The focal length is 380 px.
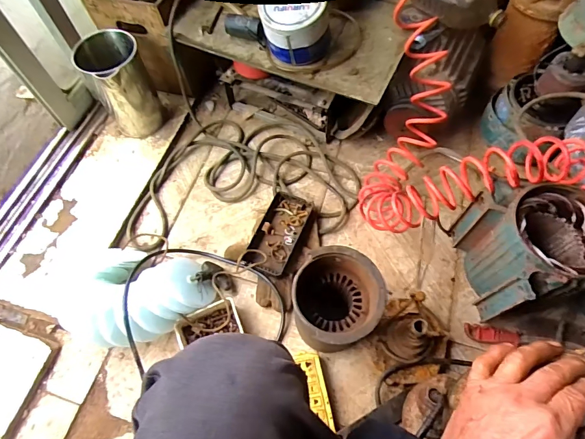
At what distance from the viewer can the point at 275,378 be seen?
236mm

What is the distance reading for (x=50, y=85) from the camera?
847mm

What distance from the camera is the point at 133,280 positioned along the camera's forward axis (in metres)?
0.693

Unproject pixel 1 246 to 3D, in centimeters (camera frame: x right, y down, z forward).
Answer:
(-63.4, 5.9, 82.6)

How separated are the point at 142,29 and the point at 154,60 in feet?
0.237

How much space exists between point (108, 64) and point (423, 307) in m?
0.828

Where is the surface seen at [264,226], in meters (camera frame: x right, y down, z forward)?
(-0.059, 0.014, 0.802)

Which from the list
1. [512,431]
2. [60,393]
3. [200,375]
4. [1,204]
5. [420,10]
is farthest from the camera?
[1,204]

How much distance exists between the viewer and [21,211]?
33.21 inches

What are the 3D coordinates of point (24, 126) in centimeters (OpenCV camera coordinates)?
(-66.9, -23.1, 94.7)

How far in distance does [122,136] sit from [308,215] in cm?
51.6

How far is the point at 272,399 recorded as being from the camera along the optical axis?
22.7 cm

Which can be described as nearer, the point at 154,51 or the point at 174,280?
the point at 174,280

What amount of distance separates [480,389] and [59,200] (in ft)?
2.940

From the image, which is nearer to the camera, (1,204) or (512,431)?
(512,431)

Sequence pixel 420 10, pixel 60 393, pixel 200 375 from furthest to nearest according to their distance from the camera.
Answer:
pixel 420 10 → pixel 60 393 → pixel 200 375

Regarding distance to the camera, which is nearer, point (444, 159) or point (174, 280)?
point (174, 280)

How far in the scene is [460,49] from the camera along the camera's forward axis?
0.814 metres

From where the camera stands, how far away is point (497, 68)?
91.0 cm

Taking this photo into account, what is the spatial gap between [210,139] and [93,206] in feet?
1.022

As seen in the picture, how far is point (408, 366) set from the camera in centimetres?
66.0

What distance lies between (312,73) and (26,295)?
724 mm

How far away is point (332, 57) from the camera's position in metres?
0.766
